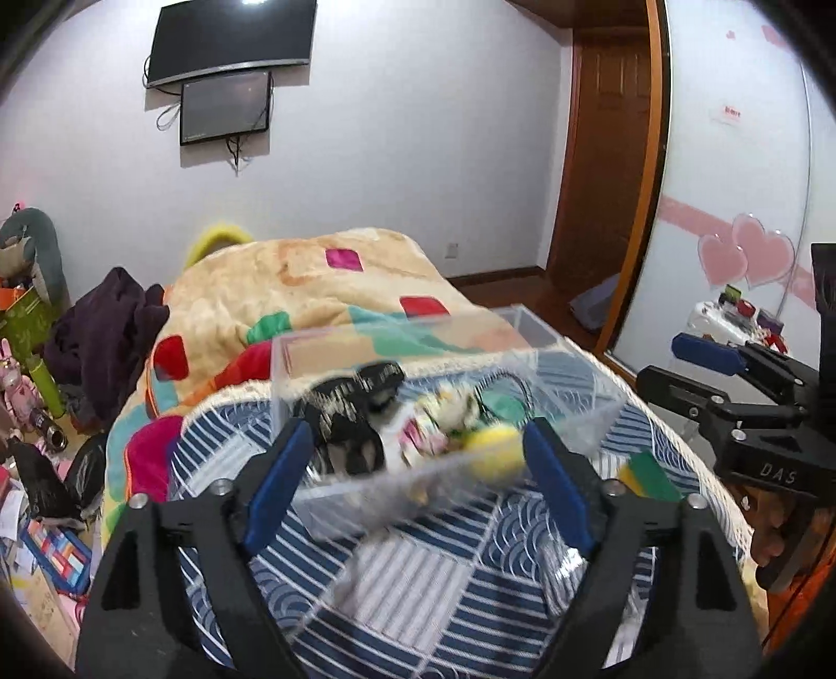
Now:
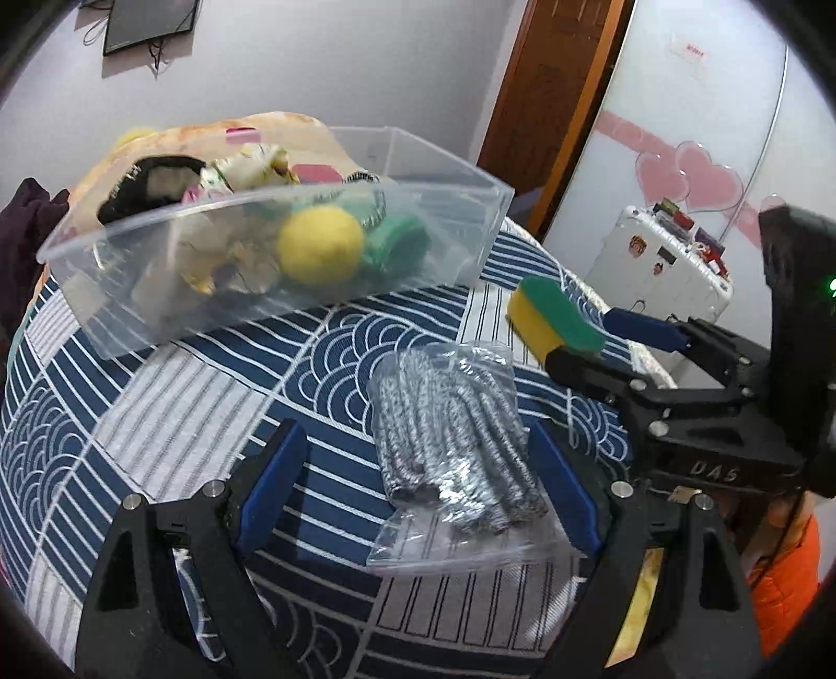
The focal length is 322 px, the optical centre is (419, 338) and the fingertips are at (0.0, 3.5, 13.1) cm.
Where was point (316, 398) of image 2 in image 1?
[502, 562]
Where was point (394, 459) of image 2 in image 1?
[555, 597]
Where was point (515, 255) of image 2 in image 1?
[626, 427]
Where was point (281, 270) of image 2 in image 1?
[475, 480]
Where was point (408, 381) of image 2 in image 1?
[560, 548]
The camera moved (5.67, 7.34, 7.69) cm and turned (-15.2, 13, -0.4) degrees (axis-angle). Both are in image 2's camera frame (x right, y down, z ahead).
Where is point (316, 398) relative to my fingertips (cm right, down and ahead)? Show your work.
In image 1: (502, 562)
Lens distortion: too large to triangulate
Estimated depth ≈ 13.7 cm
Right of the camera ≈ -4.6 cm
Down from the camera ≈ 2.7 cm
From the fingertips = (right, down, depth) − fingertips = (-4.6, 2.7, 13.7) − (0.0, 3.5, 13.1) = (-4.6, -0.8, 0.6) cm
If I closed now, would that point be between the fingertips? maybe
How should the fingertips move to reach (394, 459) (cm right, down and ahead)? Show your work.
In image 1: (555, 597)
Lens distortion: too large to triangulate
Estimated depth ≈ 11.2 cm
Right of the camera ≈ -0.9 cm
Down from the camera ≈ 4.4 cm
From the fingertips = (right, down, depth) − fingertips = (-0.9, 4.4, 11.2) − (0.0, 3.5, 13.1) = (-0.9, 0.9, -1.9) cm
If I closed now, would that point be between the fingertips? yes
